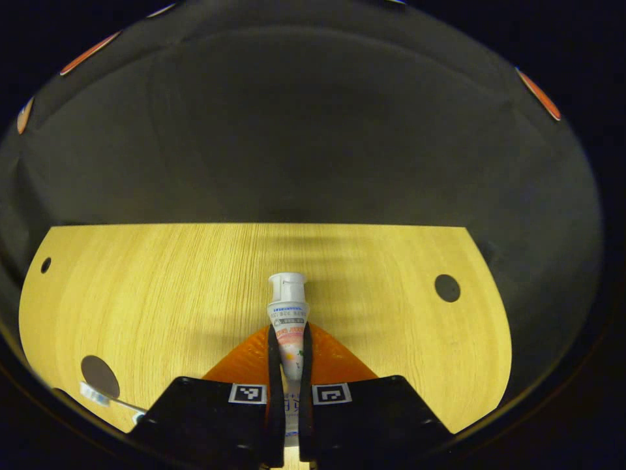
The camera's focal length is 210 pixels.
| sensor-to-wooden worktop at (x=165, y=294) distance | 21.5 cm. |
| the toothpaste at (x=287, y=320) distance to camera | 13.4 cm. |
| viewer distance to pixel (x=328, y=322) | 22.3 cm. |
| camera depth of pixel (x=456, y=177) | 22.6 cm. |
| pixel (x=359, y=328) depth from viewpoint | 22.1 cm. |
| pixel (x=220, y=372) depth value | 7.5 cm. |
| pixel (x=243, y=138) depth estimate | 17.4 cm. |
